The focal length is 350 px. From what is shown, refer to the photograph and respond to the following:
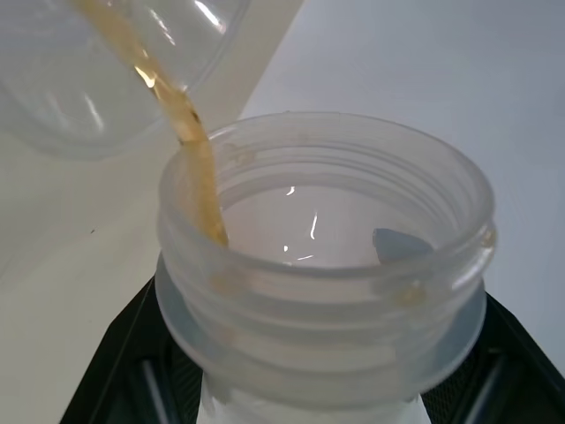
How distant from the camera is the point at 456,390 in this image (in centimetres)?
6.7

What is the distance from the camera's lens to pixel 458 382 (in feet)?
0.220

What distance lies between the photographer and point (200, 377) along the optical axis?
73mm

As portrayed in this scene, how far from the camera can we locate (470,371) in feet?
0.217

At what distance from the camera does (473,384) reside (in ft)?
0.215

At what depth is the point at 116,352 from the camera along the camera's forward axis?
61 millimetres
